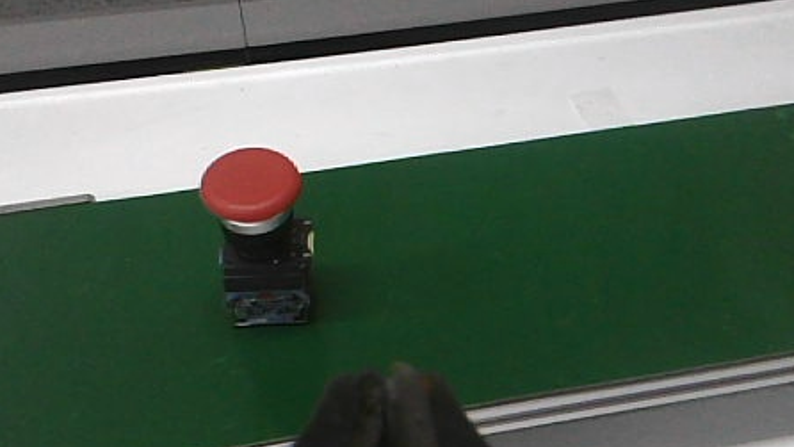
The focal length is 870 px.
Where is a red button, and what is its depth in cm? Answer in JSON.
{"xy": [251, 186], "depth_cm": 32.2}
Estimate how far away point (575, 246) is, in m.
0.398
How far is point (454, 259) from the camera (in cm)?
39.5
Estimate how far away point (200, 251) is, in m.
0.401
